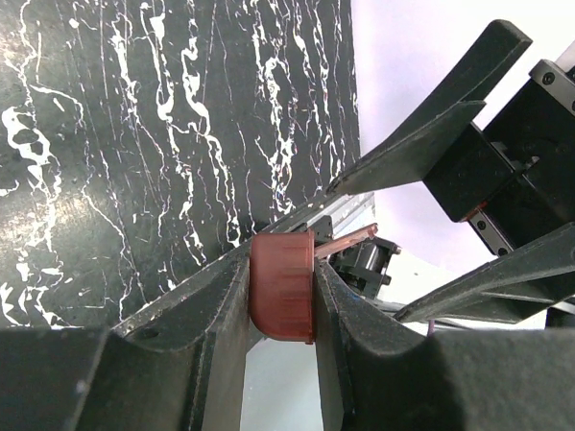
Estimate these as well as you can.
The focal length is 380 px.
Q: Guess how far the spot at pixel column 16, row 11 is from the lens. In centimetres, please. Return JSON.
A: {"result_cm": 26.0}
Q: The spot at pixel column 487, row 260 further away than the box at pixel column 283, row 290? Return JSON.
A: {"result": true}
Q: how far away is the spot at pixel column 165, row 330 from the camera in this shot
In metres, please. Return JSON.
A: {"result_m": 0.075}
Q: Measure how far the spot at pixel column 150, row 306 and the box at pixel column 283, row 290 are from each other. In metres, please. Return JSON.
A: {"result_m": 0.297}
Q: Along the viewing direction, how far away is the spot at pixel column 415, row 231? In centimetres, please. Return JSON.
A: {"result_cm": 80.0}
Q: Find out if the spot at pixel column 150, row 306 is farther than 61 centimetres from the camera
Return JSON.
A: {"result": false}
